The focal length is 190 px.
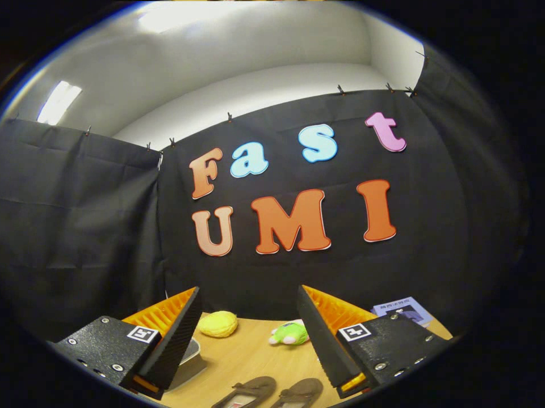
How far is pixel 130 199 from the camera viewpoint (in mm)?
1028

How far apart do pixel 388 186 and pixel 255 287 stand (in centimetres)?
86.4

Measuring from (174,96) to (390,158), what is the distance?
8.665ft

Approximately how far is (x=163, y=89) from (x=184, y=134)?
1.054m

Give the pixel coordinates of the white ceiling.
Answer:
(246,62)

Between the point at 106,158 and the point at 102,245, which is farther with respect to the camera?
the point at 106,158

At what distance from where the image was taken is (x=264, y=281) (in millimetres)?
857

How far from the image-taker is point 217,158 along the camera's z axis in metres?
1.140

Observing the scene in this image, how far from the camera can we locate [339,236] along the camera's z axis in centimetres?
78.7

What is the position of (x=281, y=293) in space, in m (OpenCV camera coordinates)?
(0.054, 0.497, 0.812)

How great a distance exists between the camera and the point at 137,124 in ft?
7.050

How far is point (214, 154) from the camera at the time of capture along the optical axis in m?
1.156

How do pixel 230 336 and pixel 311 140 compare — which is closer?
pixel 230 336

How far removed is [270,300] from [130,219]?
105.4 centimetres

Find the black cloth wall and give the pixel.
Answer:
[69, 227]

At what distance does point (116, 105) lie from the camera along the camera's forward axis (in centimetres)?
158.6

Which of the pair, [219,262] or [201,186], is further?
[201,186]

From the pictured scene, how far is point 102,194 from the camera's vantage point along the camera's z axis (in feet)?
2.743

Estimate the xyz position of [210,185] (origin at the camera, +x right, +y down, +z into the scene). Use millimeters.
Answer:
(-379, -138, 1106)

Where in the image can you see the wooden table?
(246, 355)
